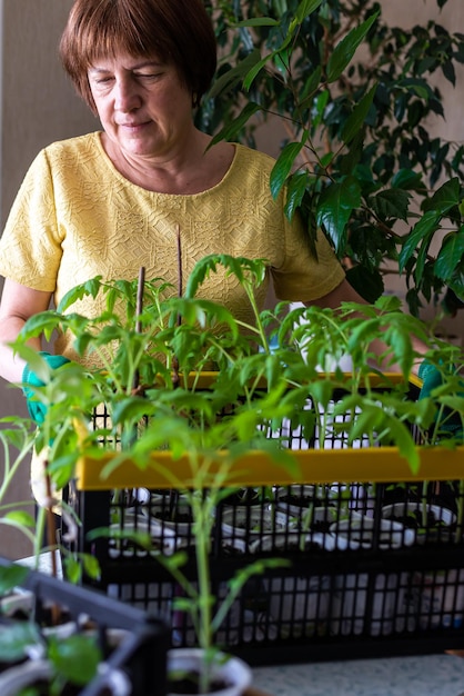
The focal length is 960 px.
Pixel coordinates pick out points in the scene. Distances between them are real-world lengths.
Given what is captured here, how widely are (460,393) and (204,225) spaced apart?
656mm

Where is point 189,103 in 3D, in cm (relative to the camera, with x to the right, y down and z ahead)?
(-7, -40, 157)

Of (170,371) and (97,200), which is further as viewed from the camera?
(97,200)

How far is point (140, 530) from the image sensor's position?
2.90 ft

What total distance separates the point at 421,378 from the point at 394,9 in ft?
7.65

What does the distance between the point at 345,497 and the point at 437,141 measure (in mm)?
1698

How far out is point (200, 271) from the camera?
1.03 m

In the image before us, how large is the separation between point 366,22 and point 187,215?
17.0 inches

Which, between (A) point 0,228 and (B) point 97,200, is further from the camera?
(A) point 0,228

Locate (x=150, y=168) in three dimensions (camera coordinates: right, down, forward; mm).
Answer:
(-137, -301, 1621)

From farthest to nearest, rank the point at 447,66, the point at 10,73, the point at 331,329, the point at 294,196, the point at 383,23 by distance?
the point at 383,23
the point at 447,66
the point at 10,73
the point at 294,196
the point at 331,329

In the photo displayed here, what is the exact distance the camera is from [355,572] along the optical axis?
2.94 ft

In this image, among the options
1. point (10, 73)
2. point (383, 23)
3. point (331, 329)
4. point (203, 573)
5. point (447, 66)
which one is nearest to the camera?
point (203, 573)

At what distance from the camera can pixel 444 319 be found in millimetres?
3324

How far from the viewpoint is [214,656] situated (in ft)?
2.25

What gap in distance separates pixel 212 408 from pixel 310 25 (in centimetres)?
150

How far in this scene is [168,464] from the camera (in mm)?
783

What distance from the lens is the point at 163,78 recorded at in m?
1.48

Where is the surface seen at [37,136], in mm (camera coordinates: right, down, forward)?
(-406, -440, 2008)

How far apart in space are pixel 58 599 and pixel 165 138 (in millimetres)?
989

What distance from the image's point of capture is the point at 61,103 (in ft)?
6.62

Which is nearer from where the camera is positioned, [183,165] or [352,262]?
[183,165]

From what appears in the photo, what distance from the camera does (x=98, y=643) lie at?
0.66 metres
